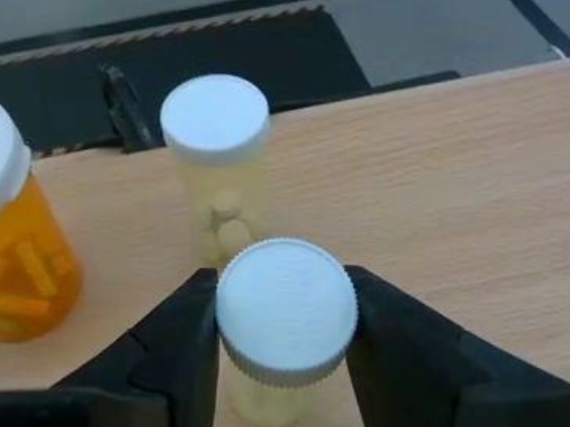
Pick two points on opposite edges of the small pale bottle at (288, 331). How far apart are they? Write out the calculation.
True span ≈ 2.3 cm
Edge pixels: (223, 342), (355, 320)
Span in the image = √((355 − 223)² + (342 − 320)²) = 134 px
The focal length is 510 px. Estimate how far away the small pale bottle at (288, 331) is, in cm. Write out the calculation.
Depth = focal length × true span ÷ span in the image = 510 × 2.3 ÷ 134 = 8.8 cm
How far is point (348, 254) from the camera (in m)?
0.17
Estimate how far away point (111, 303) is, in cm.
16.0
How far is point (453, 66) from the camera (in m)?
1.56
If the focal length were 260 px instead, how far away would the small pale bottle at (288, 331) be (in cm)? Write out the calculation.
Depth = focal length × true span ÷ span in the image = 260 × 2.3 ÷ 134 = 4.5 cm
